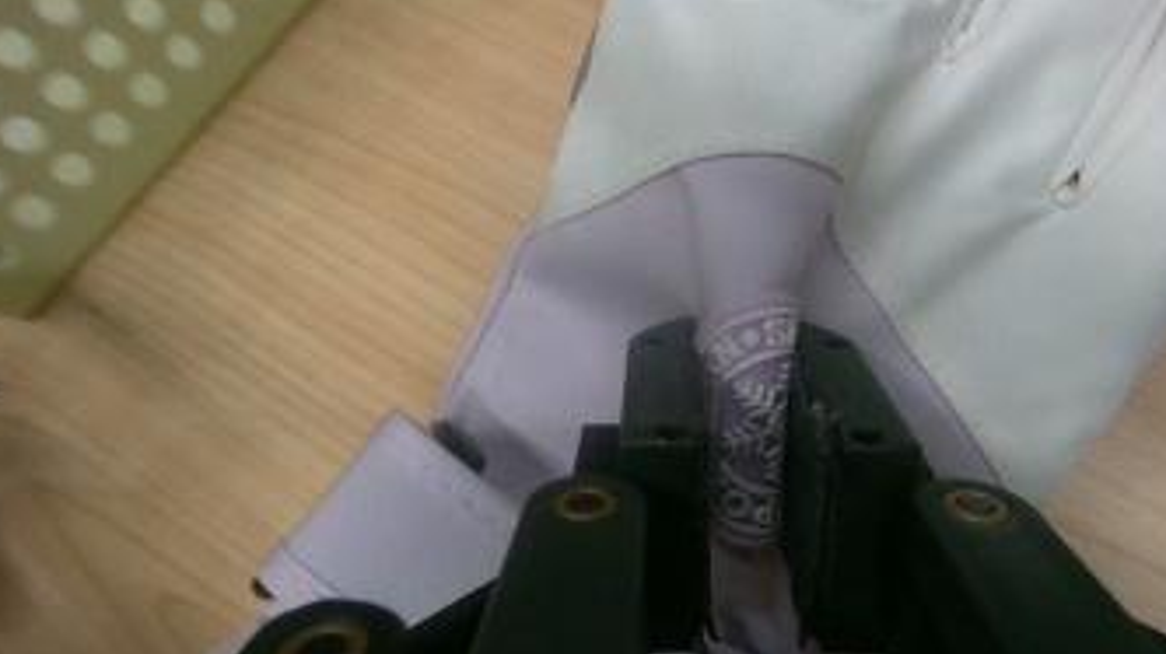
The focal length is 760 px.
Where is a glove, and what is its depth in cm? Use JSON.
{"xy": [926, 141], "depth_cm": 9.2}
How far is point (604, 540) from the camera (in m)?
0.064
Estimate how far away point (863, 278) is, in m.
0.099
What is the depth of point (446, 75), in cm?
23.3
